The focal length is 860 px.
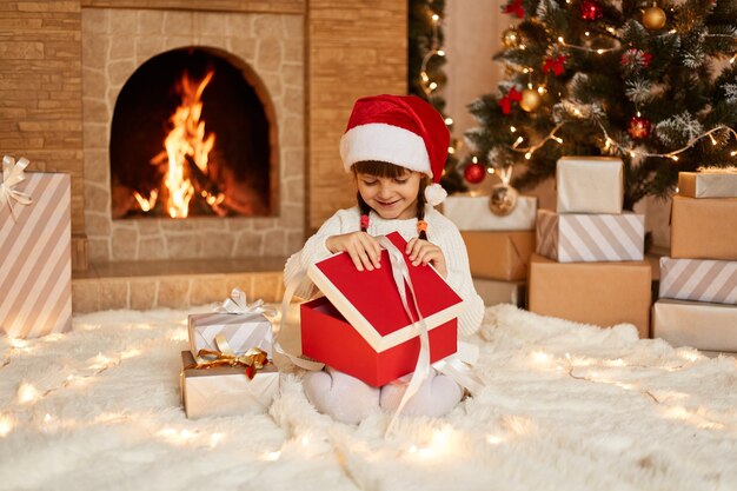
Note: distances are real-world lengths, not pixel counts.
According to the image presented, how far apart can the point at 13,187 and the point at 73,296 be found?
52cm

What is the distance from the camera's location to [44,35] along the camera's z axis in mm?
2914

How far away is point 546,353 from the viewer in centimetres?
217

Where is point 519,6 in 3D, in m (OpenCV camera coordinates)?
(0.51, -0.80, 2.86)

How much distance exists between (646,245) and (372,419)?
5.89 feet

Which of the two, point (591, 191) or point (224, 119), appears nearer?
point (591, 191)

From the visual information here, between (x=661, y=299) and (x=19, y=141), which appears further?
(x=19, y=141)

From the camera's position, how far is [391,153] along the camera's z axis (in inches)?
72.2

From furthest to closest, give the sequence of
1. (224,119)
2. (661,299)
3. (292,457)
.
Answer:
(224,119), (661,299), (292,457)

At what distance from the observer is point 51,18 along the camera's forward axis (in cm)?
292

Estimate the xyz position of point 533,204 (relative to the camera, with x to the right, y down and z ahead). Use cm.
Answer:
(54, -13, 278)

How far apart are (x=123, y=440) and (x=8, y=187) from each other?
105 cm

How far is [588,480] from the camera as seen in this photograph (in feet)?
4.49

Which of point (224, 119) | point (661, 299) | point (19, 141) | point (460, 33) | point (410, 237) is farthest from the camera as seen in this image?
point (460, 33)

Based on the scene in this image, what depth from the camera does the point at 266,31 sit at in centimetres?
323

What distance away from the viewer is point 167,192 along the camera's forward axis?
10.9ft

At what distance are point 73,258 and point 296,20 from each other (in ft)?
3.95

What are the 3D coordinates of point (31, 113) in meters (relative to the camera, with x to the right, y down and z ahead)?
(-1.15, -0.45, 2.92)

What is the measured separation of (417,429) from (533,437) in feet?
0.70

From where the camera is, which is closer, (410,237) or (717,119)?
(410,237)

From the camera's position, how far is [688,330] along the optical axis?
2.31 meters

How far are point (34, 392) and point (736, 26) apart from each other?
2167 mm

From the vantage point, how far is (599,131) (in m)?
2.71
